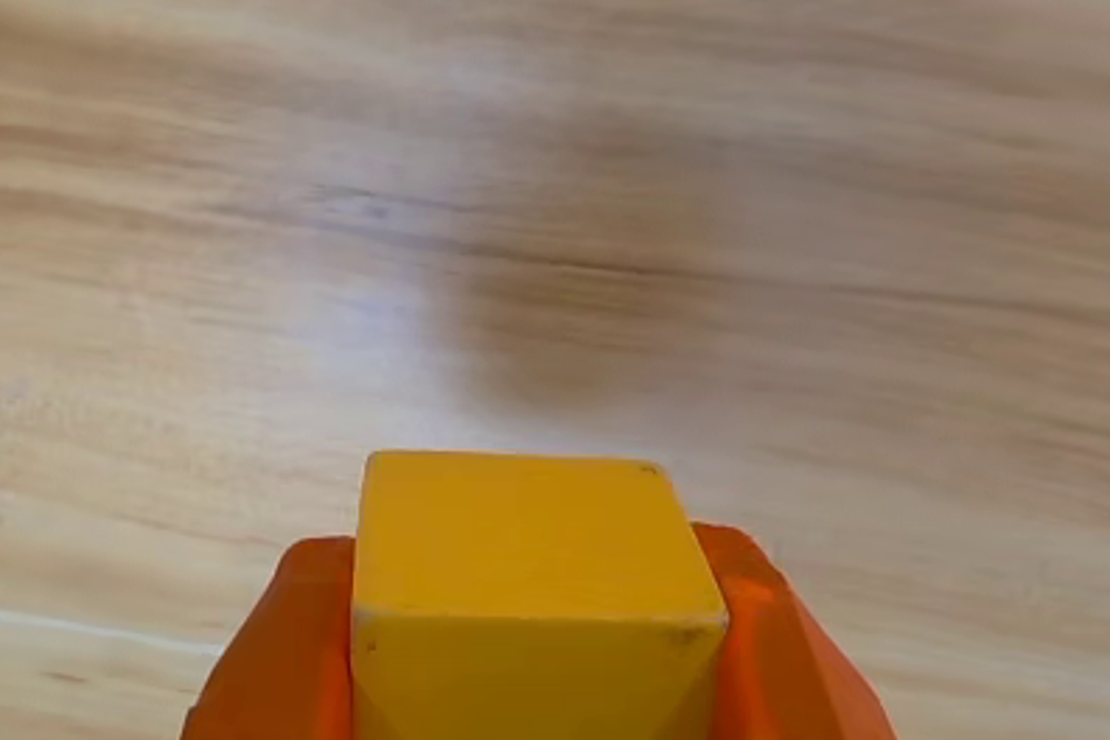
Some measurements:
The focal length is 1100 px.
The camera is 0.204 m above the table.
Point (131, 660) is 0.000 m above the table.
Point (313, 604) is 0.097 m above the table.
